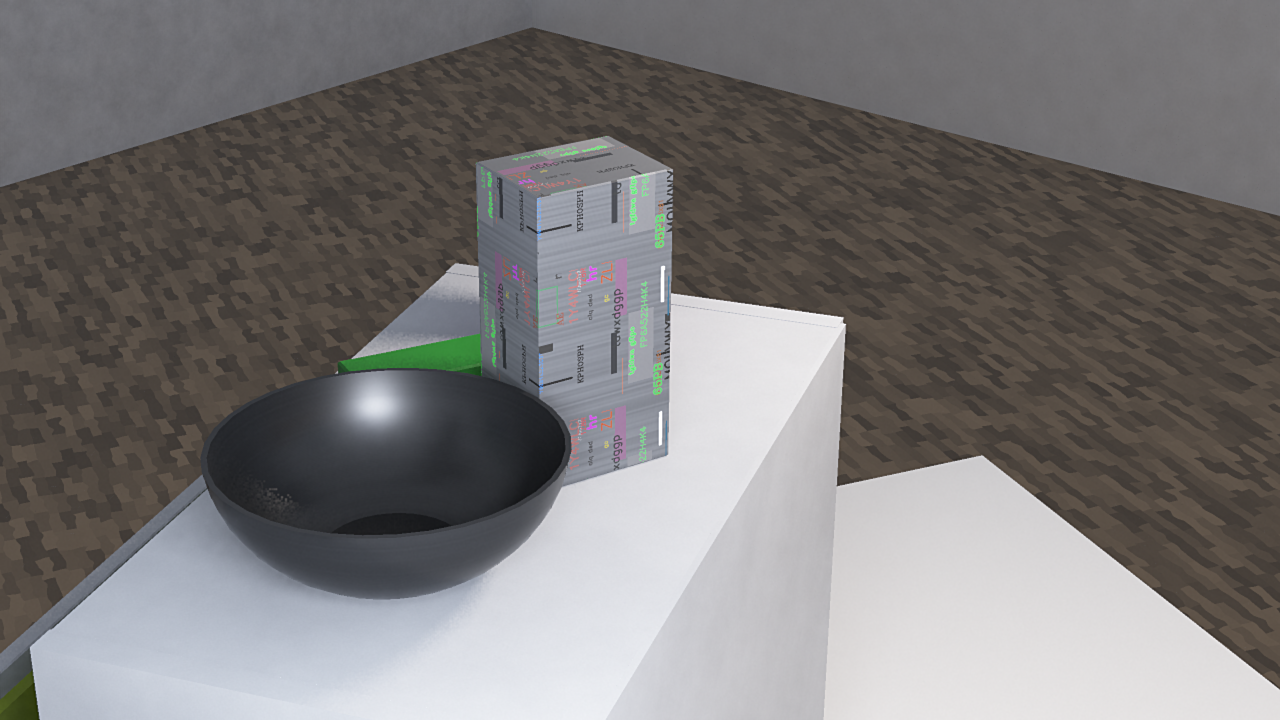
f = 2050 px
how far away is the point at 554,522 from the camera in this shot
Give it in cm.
104.3 cm

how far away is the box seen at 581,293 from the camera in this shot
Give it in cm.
103.7 cm

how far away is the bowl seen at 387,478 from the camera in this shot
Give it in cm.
105.8 cm

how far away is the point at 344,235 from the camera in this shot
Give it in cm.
435.6 cm

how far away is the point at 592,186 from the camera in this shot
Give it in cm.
101.7 cm

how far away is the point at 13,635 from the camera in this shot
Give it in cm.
293.9 cm

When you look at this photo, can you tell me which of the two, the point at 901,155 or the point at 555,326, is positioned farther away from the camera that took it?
the point at 901,155

